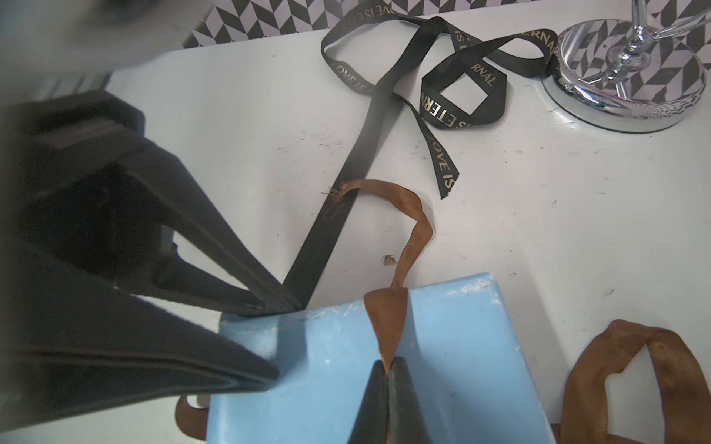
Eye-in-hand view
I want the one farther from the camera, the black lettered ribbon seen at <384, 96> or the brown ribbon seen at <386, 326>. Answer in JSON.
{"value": "black lettered ribbon"}
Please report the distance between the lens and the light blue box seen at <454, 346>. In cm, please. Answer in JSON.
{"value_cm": 10.0}
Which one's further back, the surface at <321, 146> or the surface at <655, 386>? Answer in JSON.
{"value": "surface at <321, 146>"}
